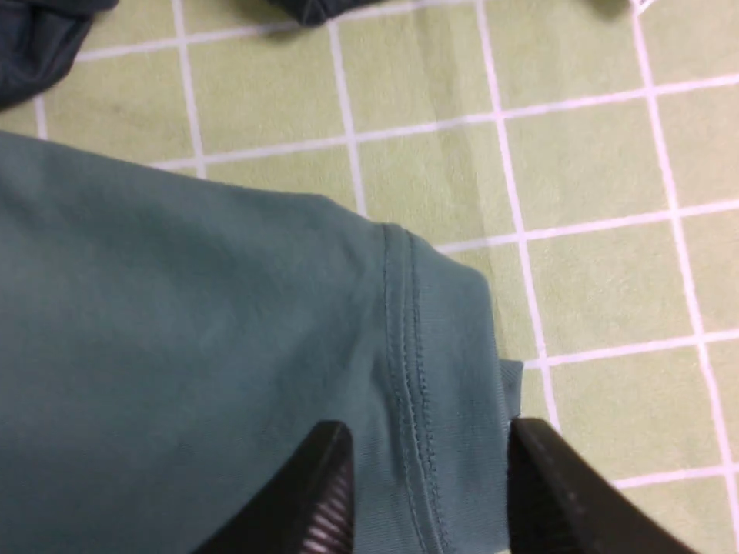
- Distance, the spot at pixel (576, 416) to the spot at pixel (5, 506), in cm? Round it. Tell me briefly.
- roughly 17 centimetres
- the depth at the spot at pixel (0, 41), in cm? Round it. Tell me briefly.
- 22 centimetres.
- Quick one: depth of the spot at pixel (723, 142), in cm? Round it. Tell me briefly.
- Approximately 22 centimetres.
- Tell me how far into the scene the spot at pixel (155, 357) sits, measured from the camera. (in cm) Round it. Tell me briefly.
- About 21 centimetres from the camera.
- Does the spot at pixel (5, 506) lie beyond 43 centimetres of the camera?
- No
